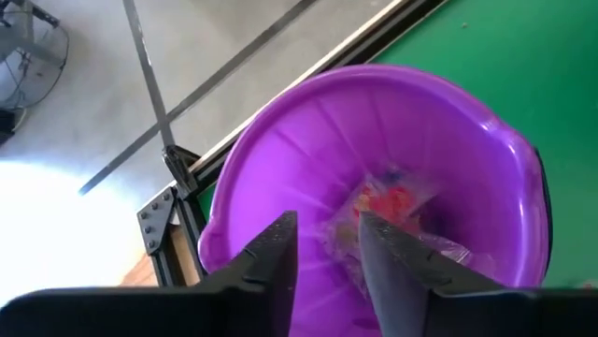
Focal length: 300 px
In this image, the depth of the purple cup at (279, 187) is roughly two hundred twenty-six millimetres.
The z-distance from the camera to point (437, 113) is one hundred fifty-eight millimetres.
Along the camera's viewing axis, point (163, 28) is one thousand nine hundred ninety-five millimetres out.
